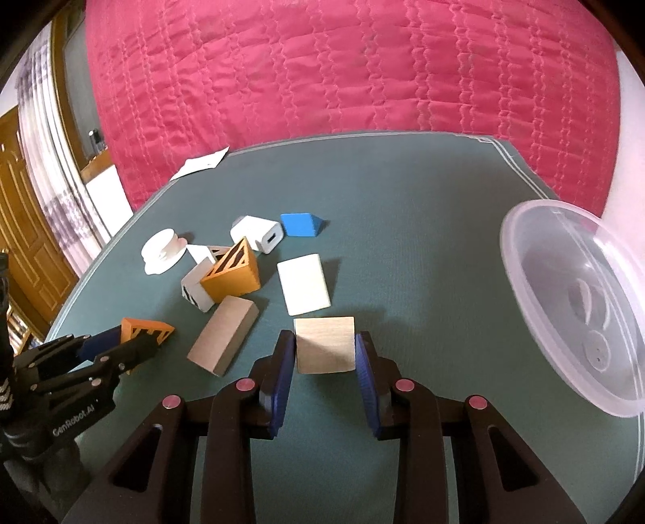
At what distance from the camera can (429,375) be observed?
0.422ft

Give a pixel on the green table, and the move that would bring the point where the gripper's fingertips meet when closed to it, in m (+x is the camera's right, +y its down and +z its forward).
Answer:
[403, 225], offset (0.076, -0.081, 0.099)

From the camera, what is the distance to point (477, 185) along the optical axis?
0.265 m

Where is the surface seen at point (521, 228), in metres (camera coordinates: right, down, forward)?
(0.170, -0.038, 0.160)

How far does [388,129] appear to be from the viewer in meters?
0.465

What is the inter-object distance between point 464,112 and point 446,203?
0.352m

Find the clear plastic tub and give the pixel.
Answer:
(572,306)

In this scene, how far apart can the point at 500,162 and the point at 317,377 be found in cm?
42.2

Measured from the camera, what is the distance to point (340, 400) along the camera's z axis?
12.8 centimetres

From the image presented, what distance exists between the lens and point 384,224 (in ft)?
0.765

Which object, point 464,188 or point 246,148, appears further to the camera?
point 246,148

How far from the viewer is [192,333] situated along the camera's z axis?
0.581 ft

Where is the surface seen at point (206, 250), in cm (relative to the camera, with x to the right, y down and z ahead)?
(-9.6, -1.9, 18.8)

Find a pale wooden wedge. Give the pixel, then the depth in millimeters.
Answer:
(324,350), 121 millimeters

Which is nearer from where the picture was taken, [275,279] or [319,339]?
[319,339]

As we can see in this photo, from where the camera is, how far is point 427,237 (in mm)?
211

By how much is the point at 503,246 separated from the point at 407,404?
0.141 m

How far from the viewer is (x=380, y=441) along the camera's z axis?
107mm

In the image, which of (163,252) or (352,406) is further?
(163,252)

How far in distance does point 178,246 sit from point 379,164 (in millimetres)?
294
